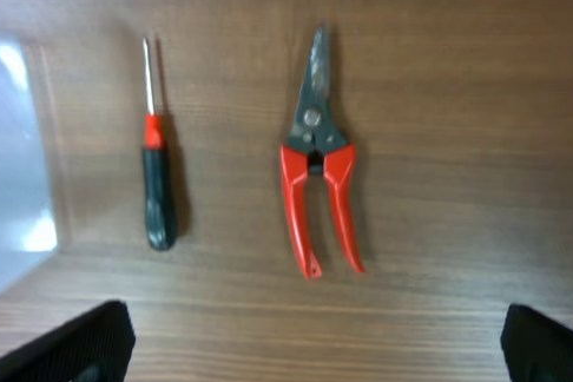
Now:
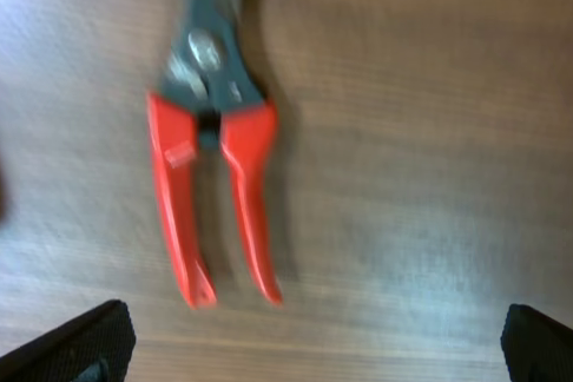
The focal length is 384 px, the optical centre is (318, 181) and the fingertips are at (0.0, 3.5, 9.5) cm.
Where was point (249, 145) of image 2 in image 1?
[340, 171]
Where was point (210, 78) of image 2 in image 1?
[315, 133]
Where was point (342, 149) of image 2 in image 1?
[396, 167]
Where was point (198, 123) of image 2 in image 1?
[309, 160]
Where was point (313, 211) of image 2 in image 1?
[381, 210]
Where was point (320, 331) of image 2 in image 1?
[393, 297]
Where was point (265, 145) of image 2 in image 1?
[350, 170]
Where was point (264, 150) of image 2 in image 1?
[349, 173]
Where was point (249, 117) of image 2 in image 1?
[338, 153]
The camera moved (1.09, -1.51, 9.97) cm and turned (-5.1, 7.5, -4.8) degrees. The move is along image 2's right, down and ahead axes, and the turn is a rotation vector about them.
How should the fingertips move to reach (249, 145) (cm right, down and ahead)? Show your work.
Match in image 1: (340, 171)
Lens distortion: small
Without the rotation = (340, 171) rotated by (5.1, -7.5, 4.8) degrees = (292, 136)
Disparity in x = 292 - 249 = 43 px
Pixels from centre = 292 - 318 = -26 px
Depth = (focal length * move right - pixels from centre * move ahead) / disparity = (384 * 1.09 - (-26) * 9.97) / 43 = (418.56 - (-259.22)) / 43 = 677.78 / 43 = 15.8 cm
Right of the camera = (x - centre x) * depth / focal length = (249 - 318) * 15.8 / 384 = -2.8 cm
Down from the camera = (y - centre y) * depth / focal length = (145 - 181) * 15.8 / 384 = -1.5 cm
From the fingertips = (right, down, depth) - fingertips = (-2.8, -1.5, 15.8) - (0.0, 3.5, 9.5) = (-2.8, -5.0, 6.3) cm
Is that point where the fingertips would close? no
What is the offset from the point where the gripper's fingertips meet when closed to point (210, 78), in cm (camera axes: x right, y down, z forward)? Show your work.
Match in image 1: (315, 133)
Lens distortion: small
Without the rotation = (315, 133) rotated by (5.1, -7.5, 4.8) degrees = (270, 95)
Disparity in x = 270 - 210 = 60 px
Pixels from centre = 270 - 318 = -48 px
Depth = (focal length * move right - pixels from centre * move ahead) / disparity = (384 * 1.09 - (-48) * 9.97) / 60 = (418.56 - (-478.56)) / 60 = 897.12 / 60 = 15.0 cm
Right of the camera = (x - centre x) * depth / focal length = (210 - 318) * 15.0 / 384 = -4.2 cm
Down from the camera = (y - centre y) * depth / focal length = (78 - 181) * 15.0 / 384 = -4.0 cm
From the fingertips = (right, down, depth) - fingertips = (-4.2, -4.0, 15.0) - (0.0, 3.5, 9.5) = (-4.2, -7.5, 5.5) cm
Is that point where the fingertips would close? no
